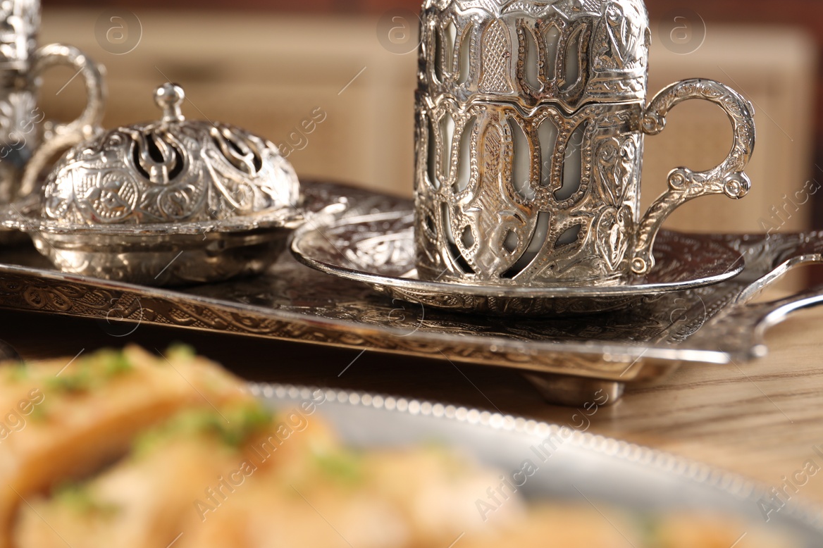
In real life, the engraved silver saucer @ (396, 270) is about 0.12 m long.
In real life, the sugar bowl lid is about 0.07 m long.
